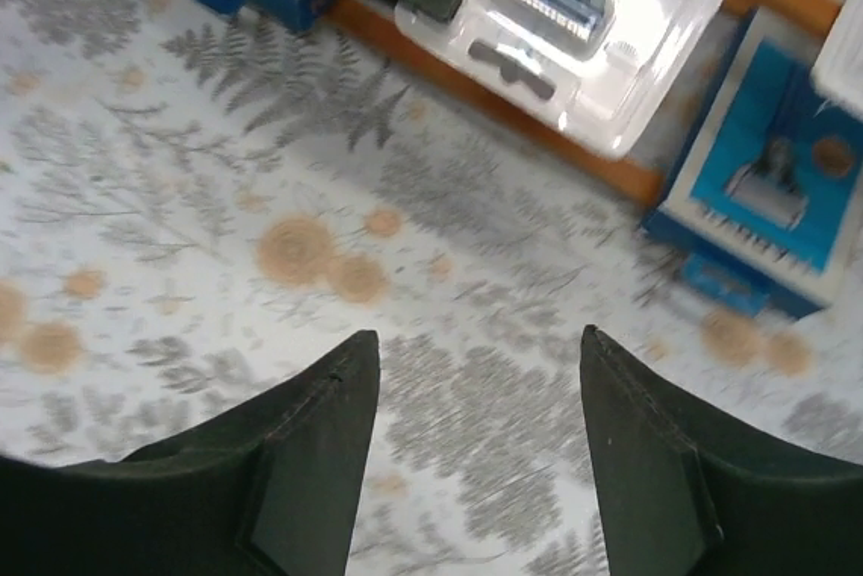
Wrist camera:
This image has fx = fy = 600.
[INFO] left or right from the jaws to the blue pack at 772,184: right
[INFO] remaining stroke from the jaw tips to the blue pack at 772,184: 0.184 m
